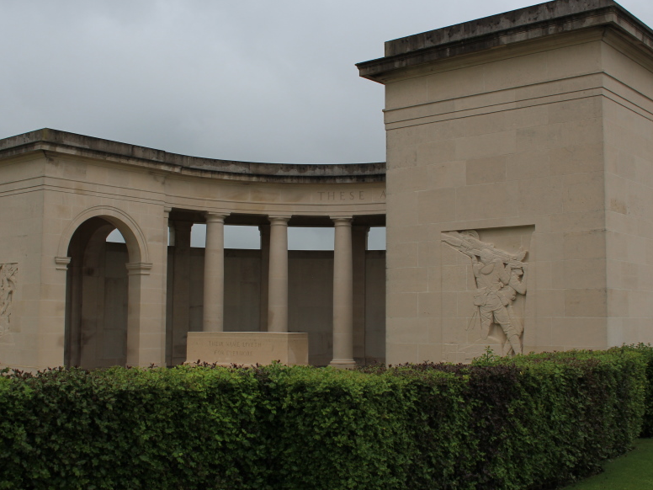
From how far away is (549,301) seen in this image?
1672 centimetres

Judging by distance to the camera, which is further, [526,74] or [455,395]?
[526,74]

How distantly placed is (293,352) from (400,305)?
853cm

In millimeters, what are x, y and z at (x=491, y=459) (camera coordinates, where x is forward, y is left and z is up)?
(10379, -2296, -2974)

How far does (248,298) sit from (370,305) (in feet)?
21.5

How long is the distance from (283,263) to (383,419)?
1016 inches

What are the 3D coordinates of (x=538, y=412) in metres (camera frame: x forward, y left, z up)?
(11.26, -3.21, -2.52)

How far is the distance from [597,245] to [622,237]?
1.00 meters

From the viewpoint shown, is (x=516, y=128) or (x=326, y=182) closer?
(x=516, y=128)

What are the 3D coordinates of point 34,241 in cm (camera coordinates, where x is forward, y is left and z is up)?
(2825, 1101, 14)

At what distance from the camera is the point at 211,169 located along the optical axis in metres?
33.4

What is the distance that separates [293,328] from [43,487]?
33146 millimetres

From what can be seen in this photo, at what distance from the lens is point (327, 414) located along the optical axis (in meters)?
8.64

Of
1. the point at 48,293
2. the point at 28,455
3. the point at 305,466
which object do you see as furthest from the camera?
the point at 48,293

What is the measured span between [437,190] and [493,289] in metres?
2.85

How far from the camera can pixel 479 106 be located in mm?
18068

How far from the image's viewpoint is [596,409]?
1280 centimetres

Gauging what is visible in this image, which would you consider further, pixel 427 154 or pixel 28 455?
pixel 427 154

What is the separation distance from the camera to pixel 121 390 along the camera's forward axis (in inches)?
307

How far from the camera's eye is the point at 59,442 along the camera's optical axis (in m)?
7.34

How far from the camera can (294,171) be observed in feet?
114

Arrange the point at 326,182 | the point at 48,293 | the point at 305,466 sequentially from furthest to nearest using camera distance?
1. the point at 326,182
2. the point at 48,293
3. the point at 305,466

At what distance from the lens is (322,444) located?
8711 mm
